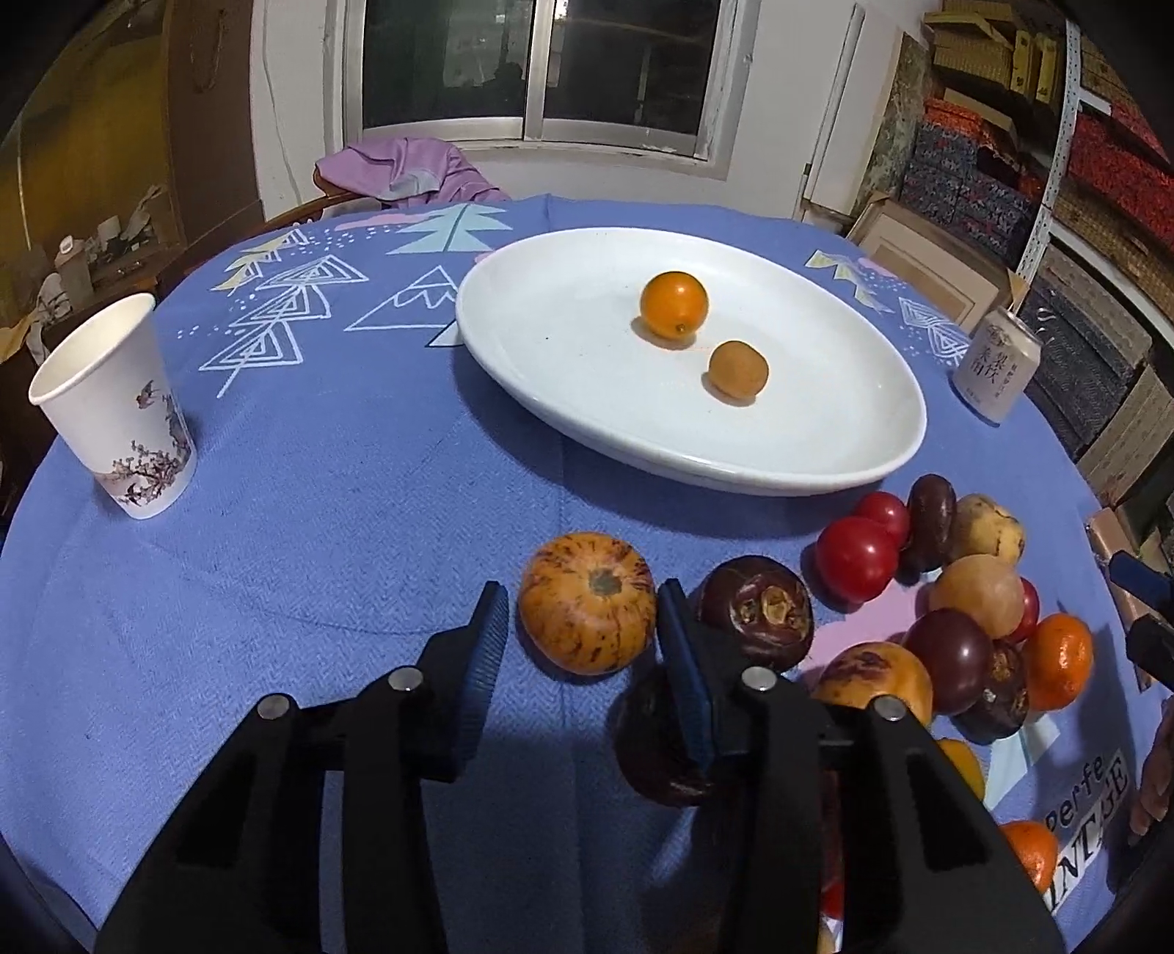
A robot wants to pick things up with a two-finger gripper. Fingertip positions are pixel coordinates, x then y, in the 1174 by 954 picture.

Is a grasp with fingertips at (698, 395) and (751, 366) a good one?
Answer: Yes

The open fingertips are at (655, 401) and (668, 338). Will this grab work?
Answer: No

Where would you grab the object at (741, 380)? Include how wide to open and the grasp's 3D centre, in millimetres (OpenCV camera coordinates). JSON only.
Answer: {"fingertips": [[686, 374], [779, 395]], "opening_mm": 49, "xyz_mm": [75, -49, 208]}

